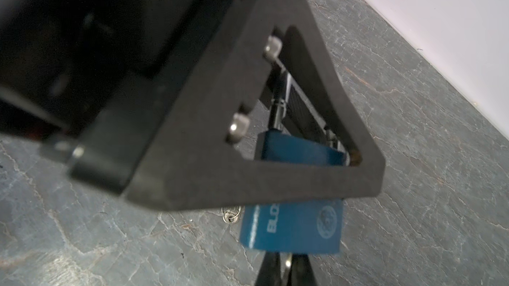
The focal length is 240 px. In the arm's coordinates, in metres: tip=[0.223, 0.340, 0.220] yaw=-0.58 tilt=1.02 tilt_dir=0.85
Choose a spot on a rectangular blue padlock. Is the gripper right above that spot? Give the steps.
Rectangular blue padlock: pixel (288, 227)
Where the gripper would land: (280, 260)
Gap right in the image ≈ -0.004 m
Gap up in the image ≈ 0.007 m
Image right, in the arm's axes = (cos(yaw), sin(yaw)) = (cos(-0.58), sin(-0.58)) = (0.836, -0.548)
Image up, in the arm's axes = (-sin(yaw), cos(yaw)) = (0.548, 0.836)
Move = gap right × image right + gap up × image up = -0.004 × (0.836, -0.548) + 0.007 × (0.548, 0.836) = (0.000, 0.008) m
New position = tip + move = (0.223, 0.340) + (0.000, 0.008) = (0.223, 0.348) m
Length of the move = √(0.000² + 0.008²) = 0.008 m
Lined up (within 0.02 m)? 0.008 < 0.02, so yes
